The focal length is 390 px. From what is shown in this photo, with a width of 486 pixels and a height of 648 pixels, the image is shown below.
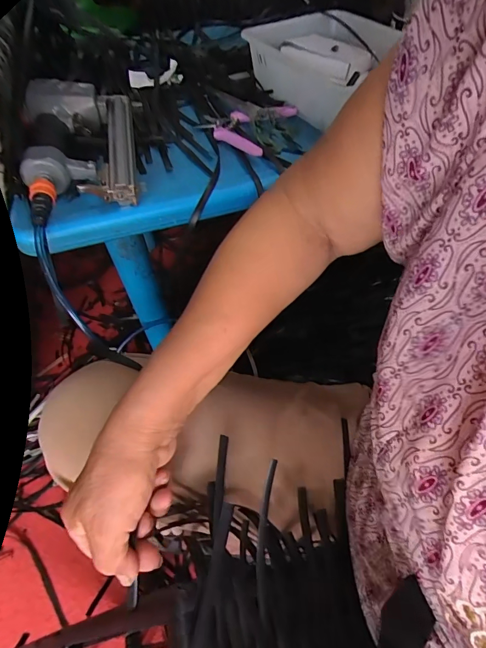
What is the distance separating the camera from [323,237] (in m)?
0.31

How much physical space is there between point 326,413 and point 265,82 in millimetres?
545

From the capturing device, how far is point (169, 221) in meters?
0.50

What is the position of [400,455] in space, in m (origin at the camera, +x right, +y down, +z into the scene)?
(0.084, 0.070, 0.206)

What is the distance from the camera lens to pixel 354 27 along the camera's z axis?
647 mm

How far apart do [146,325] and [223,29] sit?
66.3cm

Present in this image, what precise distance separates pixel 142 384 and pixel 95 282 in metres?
0.95

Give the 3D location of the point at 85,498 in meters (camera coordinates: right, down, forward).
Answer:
(-0.100, 0.111, 0.245)

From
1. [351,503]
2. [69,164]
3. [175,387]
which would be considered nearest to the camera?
[175,387]

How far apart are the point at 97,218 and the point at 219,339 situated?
11.78 inches

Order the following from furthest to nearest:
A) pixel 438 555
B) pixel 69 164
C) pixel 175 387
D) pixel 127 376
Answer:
pixel 69 164 → pixel 127 376 → pixel 175 387 → pixel 438 555

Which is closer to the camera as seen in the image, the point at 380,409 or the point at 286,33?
the point at 380,409

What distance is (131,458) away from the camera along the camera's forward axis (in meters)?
0.24

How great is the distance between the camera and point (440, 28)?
16.4 cm

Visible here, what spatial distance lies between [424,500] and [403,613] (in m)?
0.10

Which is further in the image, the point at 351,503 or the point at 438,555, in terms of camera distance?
the point at 351,503

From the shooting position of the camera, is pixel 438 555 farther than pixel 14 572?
No

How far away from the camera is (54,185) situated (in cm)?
46.9

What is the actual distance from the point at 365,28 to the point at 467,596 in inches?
30.66

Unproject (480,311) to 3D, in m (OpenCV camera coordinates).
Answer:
(0.104, -0.005, 0.169)

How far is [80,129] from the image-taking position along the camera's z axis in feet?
1.79

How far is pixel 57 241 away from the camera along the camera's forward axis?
47.7 centimetres

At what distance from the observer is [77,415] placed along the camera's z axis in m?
0.34
